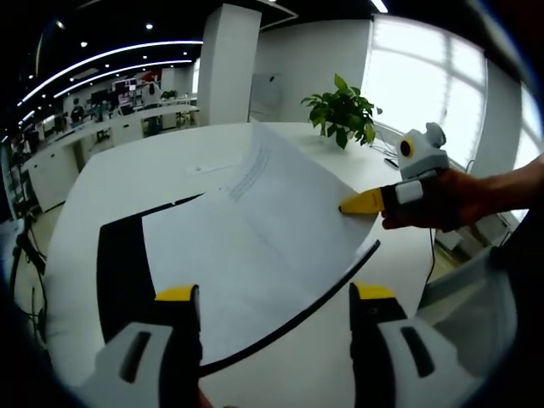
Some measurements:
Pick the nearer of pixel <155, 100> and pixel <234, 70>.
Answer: pixel <234, 70>
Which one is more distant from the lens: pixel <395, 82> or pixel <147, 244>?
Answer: pixel <395, 82>
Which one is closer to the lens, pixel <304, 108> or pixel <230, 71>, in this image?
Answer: pixel <230, 71>
